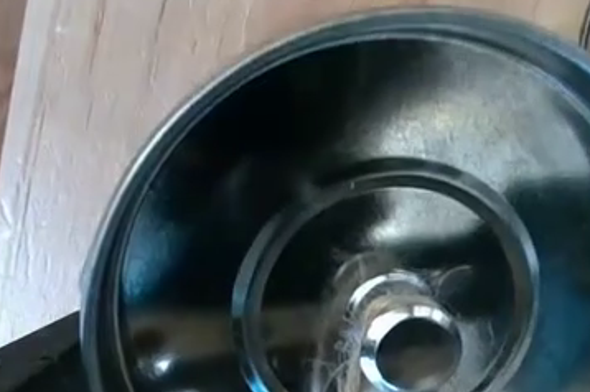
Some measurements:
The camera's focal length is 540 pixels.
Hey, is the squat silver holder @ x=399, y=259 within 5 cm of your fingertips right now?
yes

